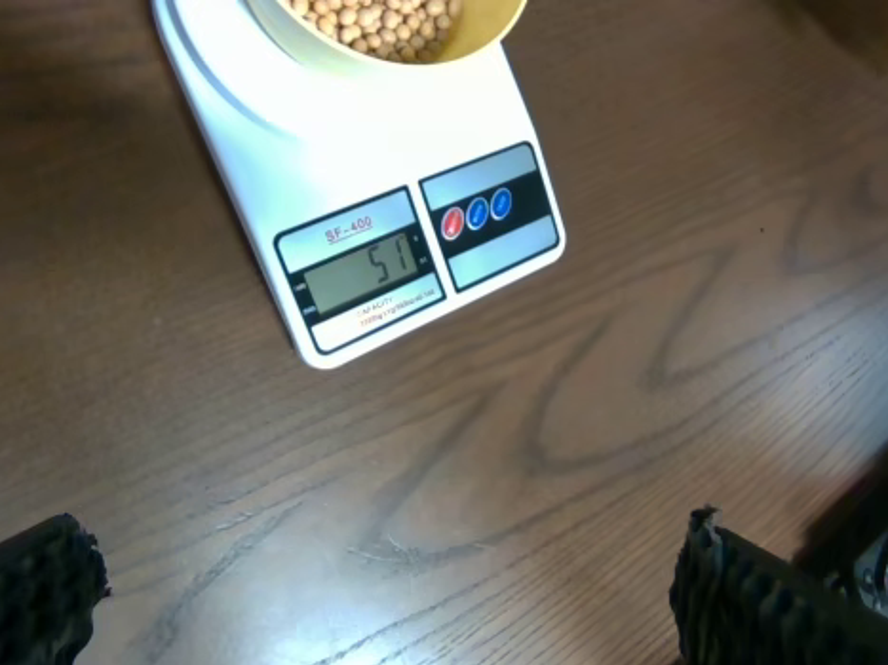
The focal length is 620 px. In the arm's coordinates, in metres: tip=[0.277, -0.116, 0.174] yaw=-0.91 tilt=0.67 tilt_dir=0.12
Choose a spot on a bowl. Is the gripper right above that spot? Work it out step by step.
Bowl: pixel (293, 38)
Where the gripper would land: (229, 460)
Error right in the image: about 0.007 m
Error up in the image: about 0.153 m
Image right, in the arm's axes = (cos(yaw), sin(yaw)) = (cos(-0.91), sin(-0.91)) = (0.614, -0.790)
Image up, in the arm's axes = (-sin(yaw), cos(yaw)) = (0.790, 0.614)
Move = error right * image right + error up * image up = 0.007 * (0.614, -0.790) + 0.153 * (0.790, 0.614) = (0.125, 0.088) m
New position = tip + move = (0.277, -0.116) + (0.125, 0.088) = (0.402, -0.028) m
Distance to move = sqrt(0.125^2 + 0.088^2) = 0.153 m
Lined up (within 0.02 m)? 0.153 >= 0.02, so no
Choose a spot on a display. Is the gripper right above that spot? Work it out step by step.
Display: pixel (377, 265)
Where the gripper would land: (229, 460)
Error right in the image: about 0.058 m
Error up in the image: about 0.086 m
Image right, in the arm's axes = (cos(yaw), sin(yaw)) = (cos(-0.91), sin(-0.91)) = (0.614, -0.790)
Image up, in the arm's axes = (-sin(yaw), cos(yaw)) = (0.790, 0.614)
Move = error right * image right + error up * image up = 0.058 * (0.614, -0.790) + 0.086 * (0.790, 0.614) = (0.104, 0.007) m
New position = tip + move = (0.277, -0.116) + (0.104, 0.007) = (0.381, -0.109) m
Distance to move = sqrt(0.104^2 + 0.007^2) = 0.104 m
Lined up (within 0.02 m)? 0.104 >= 0.02, so no
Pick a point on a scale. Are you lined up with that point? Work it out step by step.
Scale: pixel (385, 177)
Where the gripper would land: (229, 460)
Error right in the image: about 0.059 m
Error up in the image: about 0.125 m
Image right, in the arm's axes = (cos(yaw), sin(yaw)) = (cos(-0.91), sin(-0.91)) = (0.614, -0.790)
Image up, in the arm's axes = (-sin(yaw), cos(yaw)) = (0.790, 0.614)
Move = error right * image right + error up * image up = 0.059 * (0.614, -0.790) + 0.125 * (0.790, 0.614) = (0.135, 0.030) m
New position = tip + move = (0.277, -0.116) + (0.135, 0.030) = (0.412, -0.086) m
Distance to move = sqrt(0.135^2 + 0.030^2) = 0.138 m
Lined up (within 0.02 m)? 0.138 >= 0.02, so no
